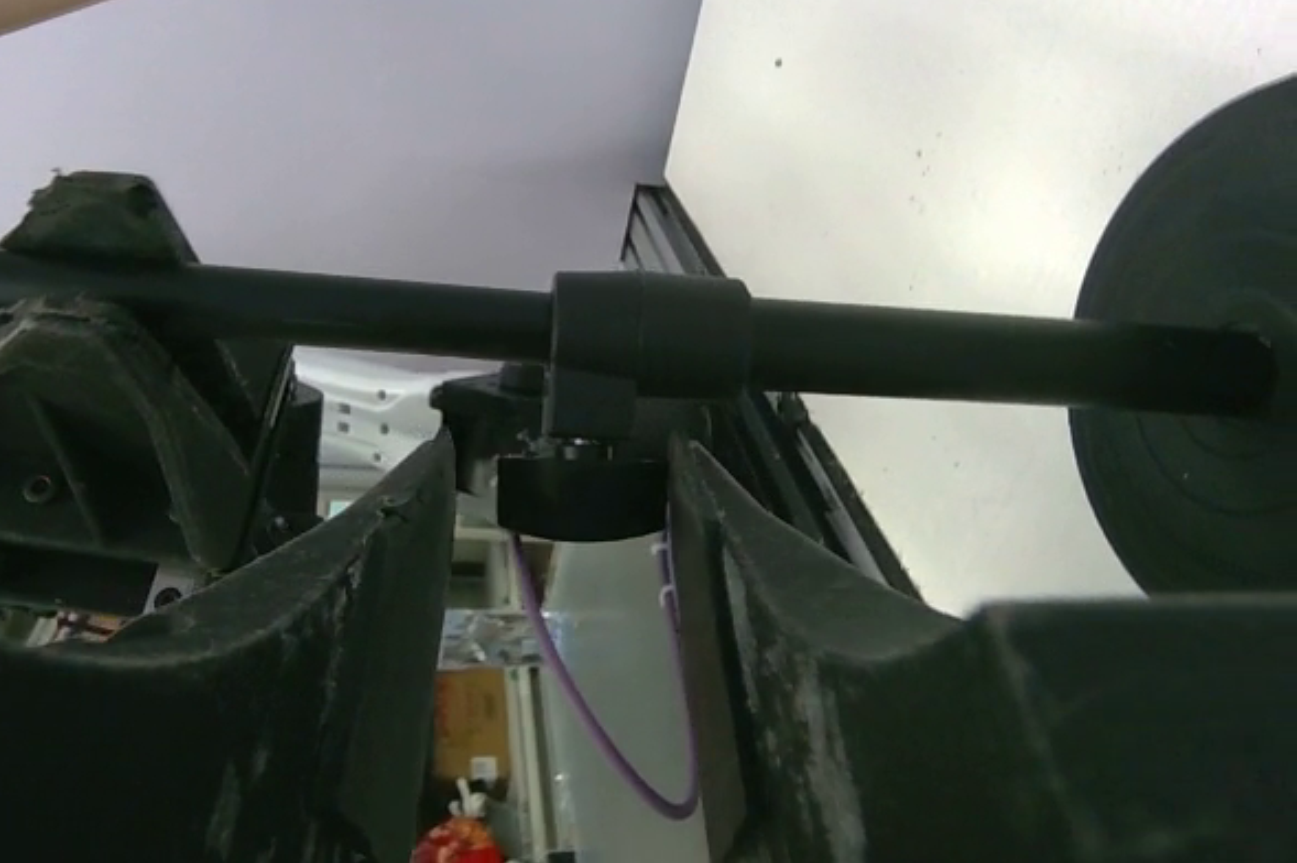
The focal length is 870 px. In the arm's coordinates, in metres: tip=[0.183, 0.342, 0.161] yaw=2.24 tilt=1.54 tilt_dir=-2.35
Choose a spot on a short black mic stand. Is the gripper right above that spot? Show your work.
Short black mic stand: pixel (879, 348)
Where the gripper would land: (1174, 512)
Error right in the picture: about 0.029 m (as if seen from straight overhead; perspective puts the point's pixel left of the landing spot)
Error up in the picture: about 0.010 m
Picture right, in the arm's axes = (cos(yaw), sin(yaw)) = (cos(2.24), sin(2.24)) = (-0.620, 0.784)
Picture up, in the arm's axes = (-sin(yaw), cos(yaw)) = (-0.784, -0.620)
Move = error right * picture right + error up * picture up = 0.029 * (-0.620, 0.784) + 0.010 * (-0.784, -0.620) = (-0.026, 0.017) m
Goal = tip + move = (0.183, 0.342) + (-0.026, 0.017) = (0.157, 0.359) m
Distance to move = sqrt((-0.026)^2 + 0.017^2) = 0.031 m
Lined up (within 0.02 m)? 0.031 >= 0.02, so no
